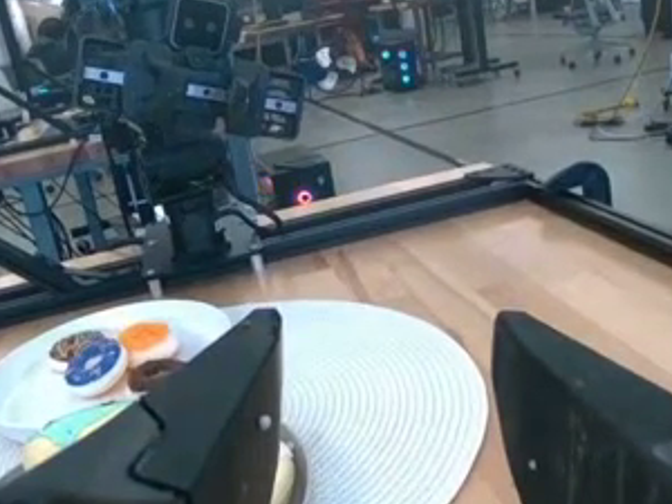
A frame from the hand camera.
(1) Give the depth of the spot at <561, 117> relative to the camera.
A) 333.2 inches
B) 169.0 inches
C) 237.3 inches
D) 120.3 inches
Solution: B) 169.0 inches
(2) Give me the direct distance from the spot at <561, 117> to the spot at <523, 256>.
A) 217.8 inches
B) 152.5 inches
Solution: B) 152.5 inches
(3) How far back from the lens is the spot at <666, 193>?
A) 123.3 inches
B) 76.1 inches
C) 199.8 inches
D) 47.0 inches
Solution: A) 123.3 inches
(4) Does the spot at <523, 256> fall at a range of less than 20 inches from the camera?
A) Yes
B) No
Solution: B) No
